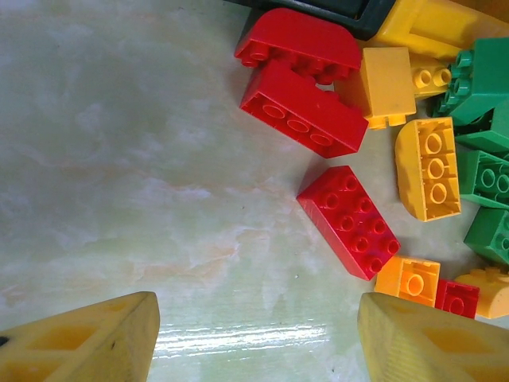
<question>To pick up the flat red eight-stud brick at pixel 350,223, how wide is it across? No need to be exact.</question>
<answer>around 4 cm</answer>
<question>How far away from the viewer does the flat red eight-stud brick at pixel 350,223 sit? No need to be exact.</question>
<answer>around 18 cm</answer>
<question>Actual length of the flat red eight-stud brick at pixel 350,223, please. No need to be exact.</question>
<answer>around 6 cm</answer>
